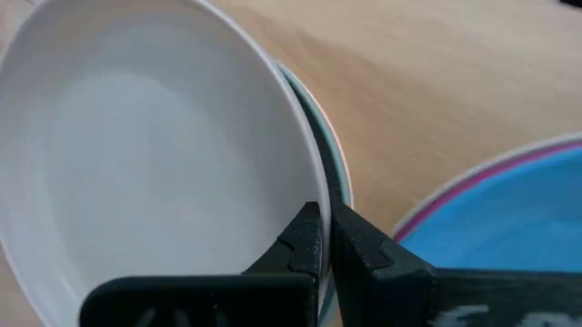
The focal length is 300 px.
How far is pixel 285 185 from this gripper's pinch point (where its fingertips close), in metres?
0.025

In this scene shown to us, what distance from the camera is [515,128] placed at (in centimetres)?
12.8

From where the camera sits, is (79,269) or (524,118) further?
(79,269)

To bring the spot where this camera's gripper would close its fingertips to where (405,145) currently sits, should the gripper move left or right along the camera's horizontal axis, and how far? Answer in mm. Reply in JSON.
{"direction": "right", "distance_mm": 42}

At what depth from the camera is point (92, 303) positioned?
36 mm

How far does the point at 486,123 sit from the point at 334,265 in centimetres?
9.8

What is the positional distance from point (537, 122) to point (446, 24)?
5.8 cm

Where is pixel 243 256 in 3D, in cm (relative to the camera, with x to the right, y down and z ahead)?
(-2.5, 4.4, 13.9)

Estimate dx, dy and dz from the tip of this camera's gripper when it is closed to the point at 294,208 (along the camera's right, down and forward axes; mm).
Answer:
(-12, 0, 15)

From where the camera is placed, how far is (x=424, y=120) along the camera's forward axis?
5.48 inches

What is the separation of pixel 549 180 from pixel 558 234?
0.026m

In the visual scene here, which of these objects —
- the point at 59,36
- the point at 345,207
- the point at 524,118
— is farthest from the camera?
the point at 59,36

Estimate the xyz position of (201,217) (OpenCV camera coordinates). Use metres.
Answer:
(-0.048, 0.027, 0.149)

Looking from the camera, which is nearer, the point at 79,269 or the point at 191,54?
the point at 191,54

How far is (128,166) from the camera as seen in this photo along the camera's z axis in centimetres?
15.7

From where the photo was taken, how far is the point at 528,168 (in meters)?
0.096

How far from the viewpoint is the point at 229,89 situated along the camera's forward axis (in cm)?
13.5

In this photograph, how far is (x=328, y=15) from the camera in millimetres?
148

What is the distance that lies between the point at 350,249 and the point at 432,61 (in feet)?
0.347

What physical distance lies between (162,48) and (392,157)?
0.123 metres

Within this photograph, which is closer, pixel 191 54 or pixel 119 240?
pixel 191 54

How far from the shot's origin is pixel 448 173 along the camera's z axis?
138 millimetres

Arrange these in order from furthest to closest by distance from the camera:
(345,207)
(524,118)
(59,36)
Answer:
1. (59,36)
2. (524,118)
3. (345,207)

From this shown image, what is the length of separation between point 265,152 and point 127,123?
0.261ft

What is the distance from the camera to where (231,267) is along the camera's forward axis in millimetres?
141

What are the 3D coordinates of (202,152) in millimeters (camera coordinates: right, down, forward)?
(-47, -6, 145)

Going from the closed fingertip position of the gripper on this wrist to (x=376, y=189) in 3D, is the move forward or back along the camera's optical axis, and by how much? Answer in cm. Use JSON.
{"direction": "forward", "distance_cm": 3.9}
